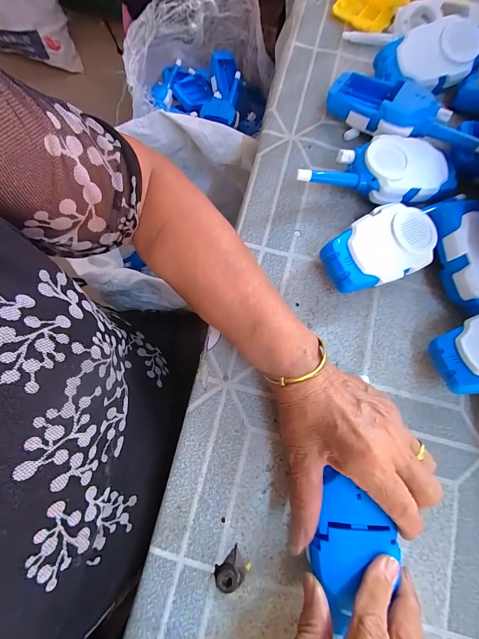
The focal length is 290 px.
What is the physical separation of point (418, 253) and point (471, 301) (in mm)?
59

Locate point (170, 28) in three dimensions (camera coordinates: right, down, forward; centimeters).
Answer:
(-10.5, -44.3, 43.7)

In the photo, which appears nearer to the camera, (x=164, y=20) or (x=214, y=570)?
(x=214, y=570)

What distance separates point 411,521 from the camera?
178mm

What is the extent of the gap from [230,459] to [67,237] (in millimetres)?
212

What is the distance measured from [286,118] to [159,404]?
32.8 cm

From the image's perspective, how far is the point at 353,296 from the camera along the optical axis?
27.3 cm

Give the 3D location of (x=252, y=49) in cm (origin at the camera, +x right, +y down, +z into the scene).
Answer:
(2.3, -48.3, 51.4)

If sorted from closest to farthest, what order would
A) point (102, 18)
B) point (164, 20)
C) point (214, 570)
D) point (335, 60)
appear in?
1. point (214, 570)
2. point (335, 60)
3. point (164, 20)
4. point (102, 18)

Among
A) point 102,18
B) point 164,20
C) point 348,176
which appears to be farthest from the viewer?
point 102,18

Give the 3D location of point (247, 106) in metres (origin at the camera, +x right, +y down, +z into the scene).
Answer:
(0.015, -0.387, 0.521)

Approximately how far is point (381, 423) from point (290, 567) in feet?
0.454

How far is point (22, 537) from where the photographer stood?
5.70 inches

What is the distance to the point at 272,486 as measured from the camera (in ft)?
0.779

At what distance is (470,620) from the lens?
0.702 feet

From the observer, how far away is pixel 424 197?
0.269m

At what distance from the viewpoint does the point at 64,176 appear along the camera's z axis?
17.6 cm

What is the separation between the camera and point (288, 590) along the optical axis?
8.57 inches

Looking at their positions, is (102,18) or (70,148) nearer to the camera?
(70,148)

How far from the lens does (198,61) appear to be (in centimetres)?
55.0

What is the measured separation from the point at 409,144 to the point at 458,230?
93 millimetres

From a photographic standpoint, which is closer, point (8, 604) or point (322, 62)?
point (8, 604)

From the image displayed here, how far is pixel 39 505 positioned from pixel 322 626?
0.182 metres
